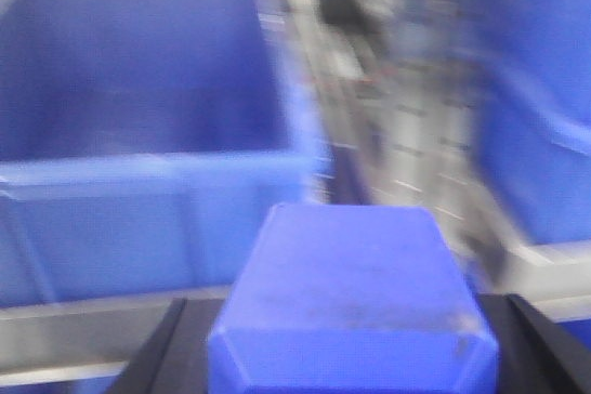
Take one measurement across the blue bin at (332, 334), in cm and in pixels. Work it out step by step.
Physical span ≈ 4.0 cm
Endpoints: (210, 334), (491, 334)
Span in the image = 491 - 210 = 281 px
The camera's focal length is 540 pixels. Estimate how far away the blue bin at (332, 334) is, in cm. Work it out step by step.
Distance = focal length × physical span / span in the image = 540 × 4.0 / 281 = 7.7 cm
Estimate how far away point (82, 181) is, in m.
0.434
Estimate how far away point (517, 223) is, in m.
0.615
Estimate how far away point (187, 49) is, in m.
0.849
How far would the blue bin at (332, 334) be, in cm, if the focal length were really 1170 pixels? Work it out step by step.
Distance = focal length × physical span / span in the image = 1170 × 4.0 / 281 = 16.7 cm
